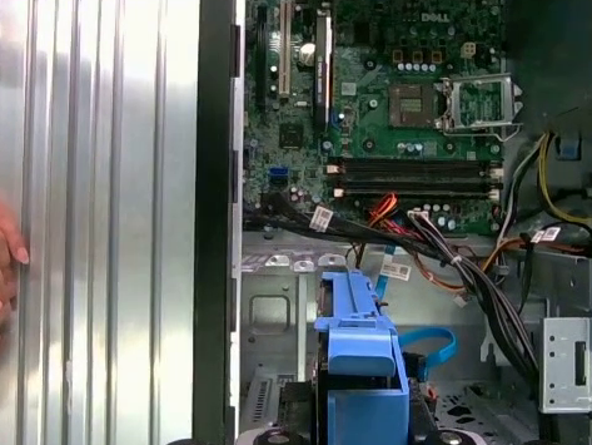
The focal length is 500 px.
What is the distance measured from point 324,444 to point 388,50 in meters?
0.393

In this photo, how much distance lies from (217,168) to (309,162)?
0.169 metres

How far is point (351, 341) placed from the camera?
12.7 cm

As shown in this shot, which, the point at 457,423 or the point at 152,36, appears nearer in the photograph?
the point at 457,423

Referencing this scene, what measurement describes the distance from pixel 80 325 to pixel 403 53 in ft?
1.270

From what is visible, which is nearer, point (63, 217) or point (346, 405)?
point (346, 405)

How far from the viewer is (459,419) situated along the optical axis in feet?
1.328

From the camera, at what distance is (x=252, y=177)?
447 millimetres

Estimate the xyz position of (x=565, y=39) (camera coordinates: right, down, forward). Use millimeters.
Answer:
(202, -137, 355)

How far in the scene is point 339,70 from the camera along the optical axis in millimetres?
449

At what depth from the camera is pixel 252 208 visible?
1.418ft

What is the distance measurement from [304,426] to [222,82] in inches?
8.69

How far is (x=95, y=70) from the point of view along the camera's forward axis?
0.467 metres

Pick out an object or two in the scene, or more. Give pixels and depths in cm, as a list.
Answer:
- blue carrier (359,403): 12.3 cm
- cage (267,315): 46.1 cm

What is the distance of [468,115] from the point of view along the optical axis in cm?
44.7

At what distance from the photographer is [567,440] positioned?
329 millimetres

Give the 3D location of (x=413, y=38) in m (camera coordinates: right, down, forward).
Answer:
(0.109, -0.170, 0.448)
